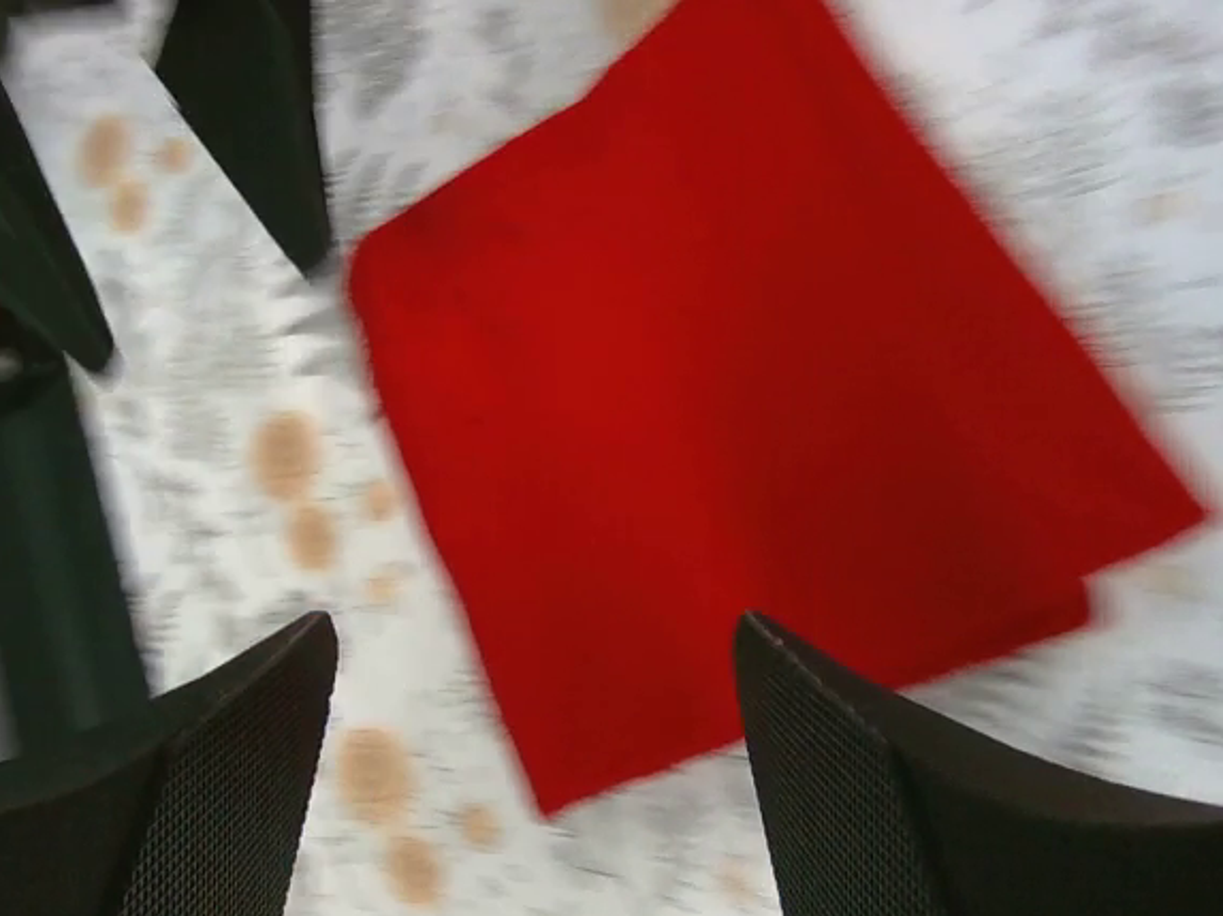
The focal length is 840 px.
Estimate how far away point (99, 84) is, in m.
0.448
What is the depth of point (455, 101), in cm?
34.7
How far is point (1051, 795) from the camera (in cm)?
7.1
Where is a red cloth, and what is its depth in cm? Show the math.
Pixel: (713, 361)
Edge pixels: (470, 620), (988, 233)
Apparent size = sqrt((988 - 470)^2 + (620 - 233)^2) = 647 px
True size ≈ 21.8 cm
Depth = focal length * true size / apparent size = 840 * 21.8 / 647 = 28.3 cm
